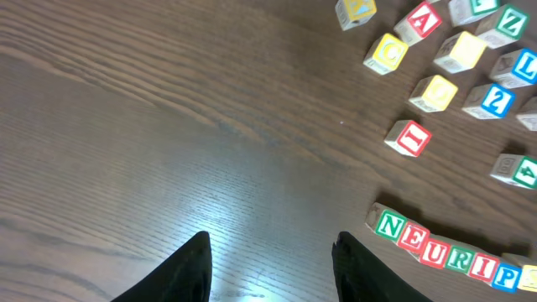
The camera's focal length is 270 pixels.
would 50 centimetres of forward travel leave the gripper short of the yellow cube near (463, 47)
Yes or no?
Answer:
no
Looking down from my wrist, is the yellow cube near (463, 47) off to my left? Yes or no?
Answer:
no
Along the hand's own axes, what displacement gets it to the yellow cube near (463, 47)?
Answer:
20.7 centimetres to the right, 4.5 centimetres up and 23.8 centimetres forward
